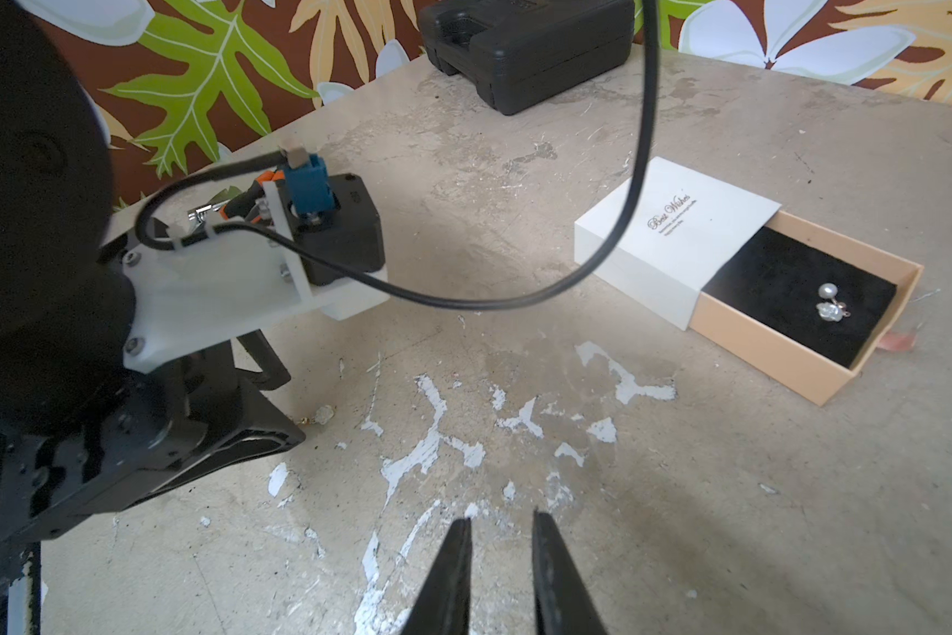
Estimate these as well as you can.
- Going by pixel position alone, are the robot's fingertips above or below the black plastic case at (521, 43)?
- Below
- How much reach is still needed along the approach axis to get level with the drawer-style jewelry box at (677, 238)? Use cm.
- 17 centimeters
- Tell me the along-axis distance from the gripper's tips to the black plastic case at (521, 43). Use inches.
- 16 inches
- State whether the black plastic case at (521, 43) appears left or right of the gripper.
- Right
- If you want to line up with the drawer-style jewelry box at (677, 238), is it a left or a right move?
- Right
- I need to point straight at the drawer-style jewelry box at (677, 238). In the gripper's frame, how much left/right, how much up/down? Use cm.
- Right by 11 centimeters, up by 3 centimeters
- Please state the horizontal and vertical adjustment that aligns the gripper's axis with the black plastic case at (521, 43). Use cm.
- Right by 2 centimeters, up by 16 centimeters
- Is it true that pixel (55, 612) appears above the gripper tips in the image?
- No
